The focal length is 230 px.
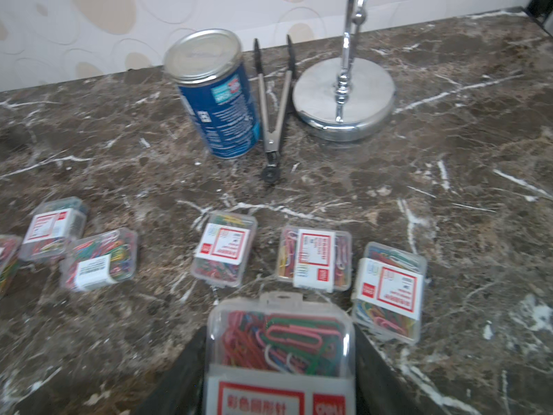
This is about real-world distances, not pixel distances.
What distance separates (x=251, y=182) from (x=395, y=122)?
0.684ft

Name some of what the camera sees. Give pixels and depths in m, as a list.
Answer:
- can [214, 97]: 0.244 m

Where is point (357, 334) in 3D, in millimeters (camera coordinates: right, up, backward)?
(29, -42, -83)

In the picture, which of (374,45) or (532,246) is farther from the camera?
(374,45)

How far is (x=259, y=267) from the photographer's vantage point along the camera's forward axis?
24.8 cm

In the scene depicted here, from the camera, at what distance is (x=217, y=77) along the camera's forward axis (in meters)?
0.230

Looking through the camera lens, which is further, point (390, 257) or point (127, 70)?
point (127, 70)

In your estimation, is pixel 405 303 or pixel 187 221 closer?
pixel 405 303

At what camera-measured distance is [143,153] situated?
34.8 cm

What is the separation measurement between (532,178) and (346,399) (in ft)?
1.076

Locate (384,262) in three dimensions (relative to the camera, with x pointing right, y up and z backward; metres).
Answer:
(0.098, -0.046, -0.209)

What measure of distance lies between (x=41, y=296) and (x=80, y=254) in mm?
68

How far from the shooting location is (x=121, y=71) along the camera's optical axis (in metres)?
0.497

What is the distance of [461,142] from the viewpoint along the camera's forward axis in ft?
0.933

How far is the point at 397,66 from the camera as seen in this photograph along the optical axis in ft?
1.192

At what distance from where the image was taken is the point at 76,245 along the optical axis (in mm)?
265

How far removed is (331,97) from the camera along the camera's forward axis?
318 millimetres

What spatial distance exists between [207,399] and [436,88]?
419mm
